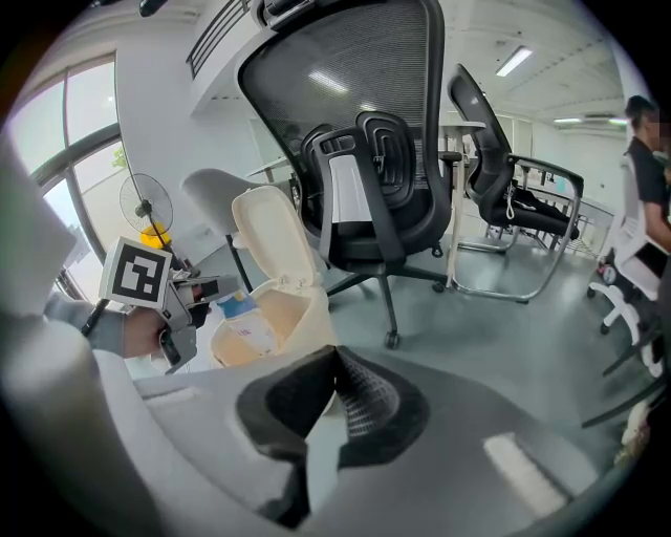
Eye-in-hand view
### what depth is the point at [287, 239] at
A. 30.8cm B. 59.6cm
A.

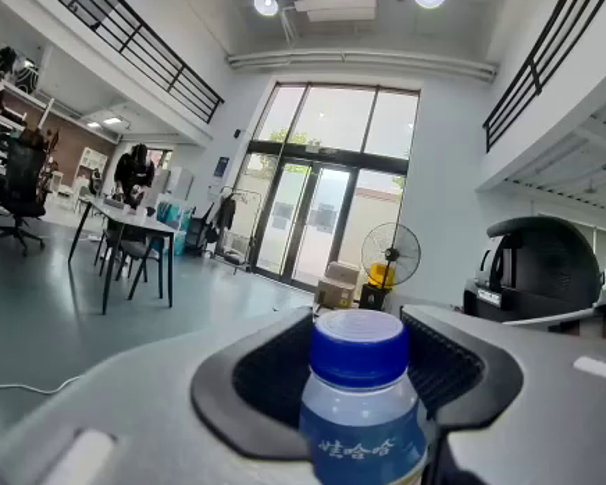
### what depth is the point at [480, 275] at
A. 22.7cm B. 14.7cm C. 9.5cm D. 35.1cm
D.

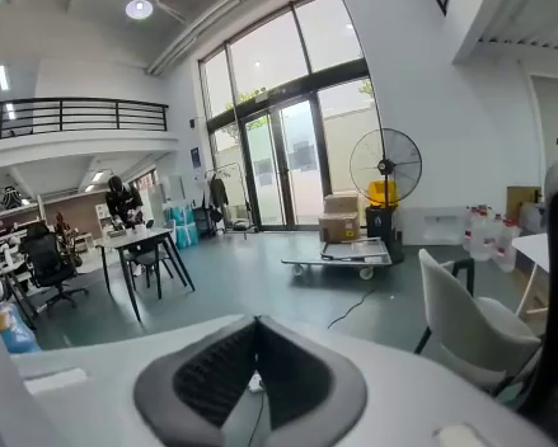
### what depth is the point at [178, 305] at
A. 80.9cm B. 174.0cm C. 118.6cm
B.

